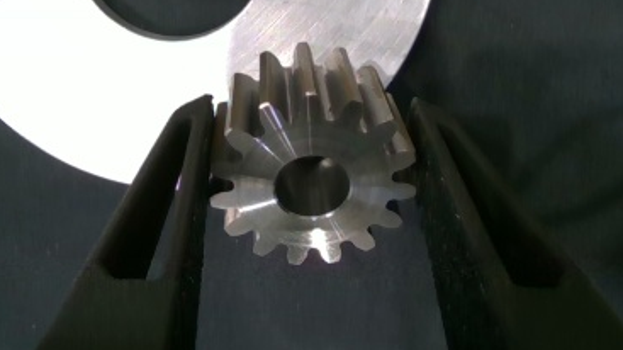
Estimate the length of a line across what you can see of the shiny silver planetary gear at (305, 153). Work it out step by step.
True span ≈ 3.9 cm
Edge pixels: (216, 153), (413, 153)
Span in the image = 413 - 216 = 197 px
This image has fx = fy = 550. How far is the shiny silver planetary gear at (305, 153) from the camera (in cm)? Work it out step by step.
Distance = focal length * true span / span in the image = 550 * 3.9 / 197 = 10.9 cm
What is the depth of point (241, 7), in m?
0.146
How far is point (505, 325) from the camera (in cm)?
7.1
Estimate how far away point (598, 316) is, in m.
0.072
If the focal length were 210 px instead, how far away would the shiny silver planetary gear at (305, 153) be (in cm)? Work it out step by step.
Distance = focal length * true span / span in the image = 210 * 3.9 / 197 = 4.2 cm
